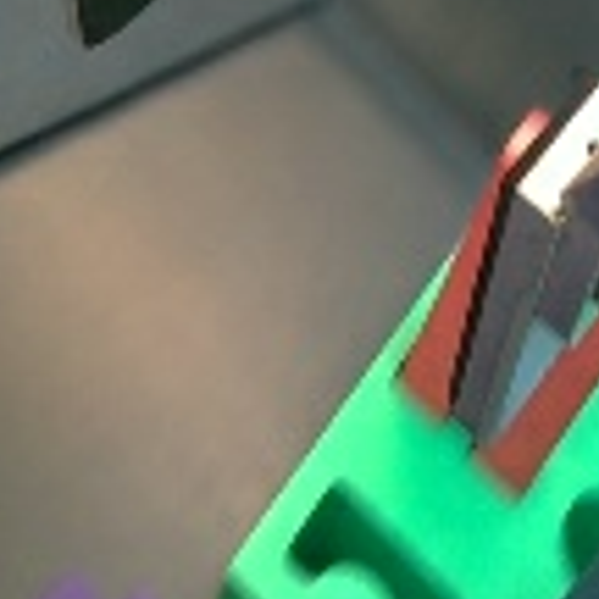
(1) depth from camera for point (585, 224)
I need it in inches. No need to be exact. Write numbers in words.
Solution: four inches
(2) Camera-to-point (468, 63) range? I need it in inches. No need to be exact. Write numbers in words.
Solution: twenty-two inches
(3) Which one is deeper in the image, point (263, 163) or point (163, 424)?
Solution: point (263, 163)
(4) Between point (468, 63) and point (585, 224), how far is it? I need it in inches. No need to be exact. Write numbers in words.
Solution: nineteen inches
